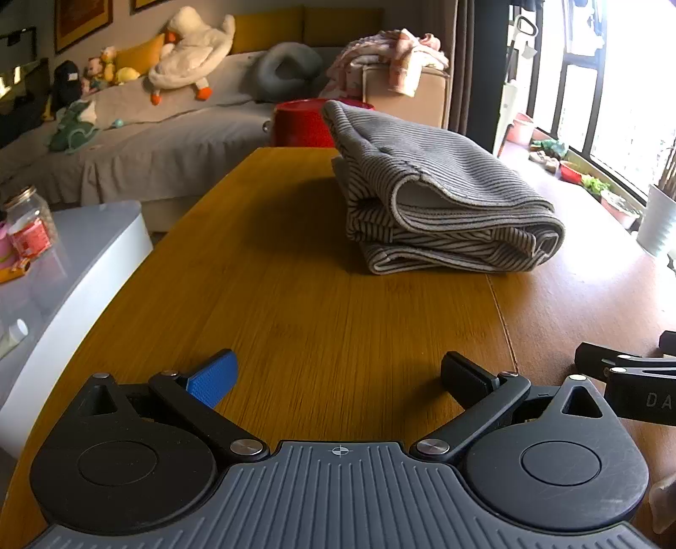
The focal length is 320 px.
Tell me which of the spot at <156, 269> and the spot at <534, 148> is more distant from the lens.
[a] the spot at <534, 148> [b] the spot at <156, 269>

a

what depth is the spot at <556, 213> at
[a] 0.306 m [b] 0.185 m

a

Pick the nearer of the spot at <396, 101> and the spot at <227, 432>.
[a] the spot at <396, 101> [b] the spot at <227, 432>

b

